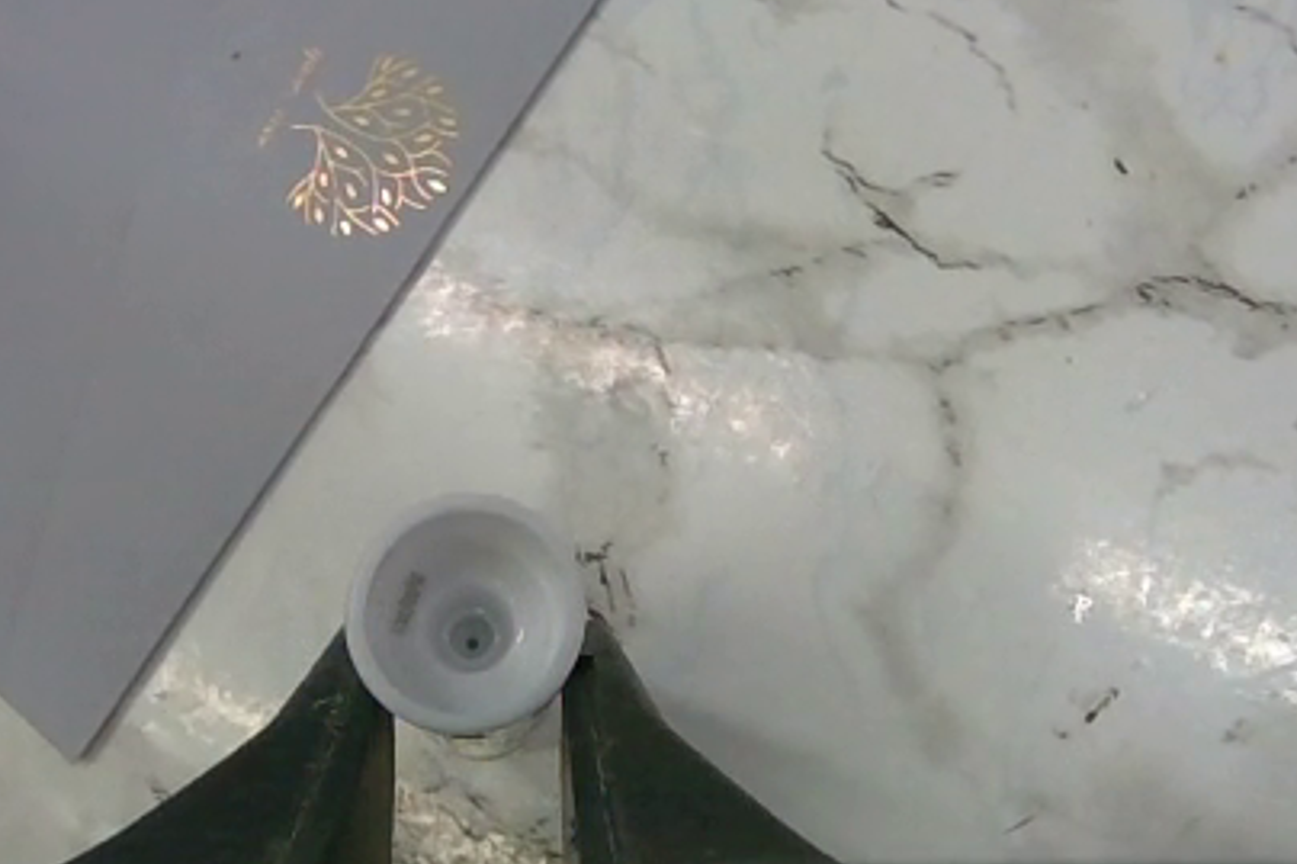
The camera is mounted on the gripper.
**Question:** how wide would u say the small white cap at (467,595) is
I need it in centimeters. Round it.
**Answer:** 2

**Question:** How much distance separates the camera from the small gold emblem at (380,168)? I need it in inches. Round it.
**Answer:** 8

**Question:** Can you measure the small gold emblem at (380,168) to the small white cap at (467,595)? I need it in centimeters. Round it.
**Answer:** 11

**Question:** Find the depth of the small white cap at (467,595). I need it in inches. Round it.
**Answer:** 4

